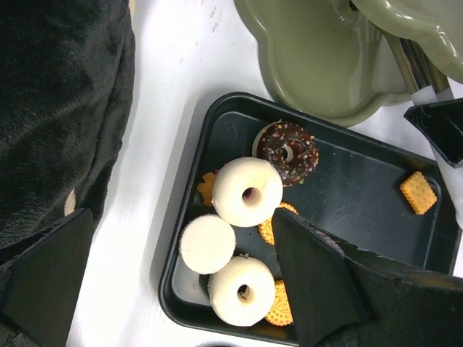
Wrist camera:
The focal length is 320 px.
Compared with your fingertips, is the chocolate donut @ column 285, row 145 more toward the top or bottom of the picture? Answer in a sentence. The chocolate donut @ column 285, row 145 is nearer the top of the picture than the fingertips.
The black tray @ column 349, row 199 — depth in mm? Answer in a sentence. The depth is 370 mm.
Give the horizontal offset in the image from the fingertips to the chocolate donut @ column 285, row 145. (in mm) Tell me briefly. 105 mm to the right, approximately.
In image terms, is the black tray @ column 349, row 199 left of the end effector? No.
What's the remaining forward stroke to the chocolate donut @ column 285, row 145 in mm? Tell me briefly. Around 150 mm to go.
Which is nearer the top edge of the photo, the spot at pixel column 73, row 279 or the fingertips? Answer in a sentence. The fingertips are closer to the top edge than the spot at pixel column 73, row 279.
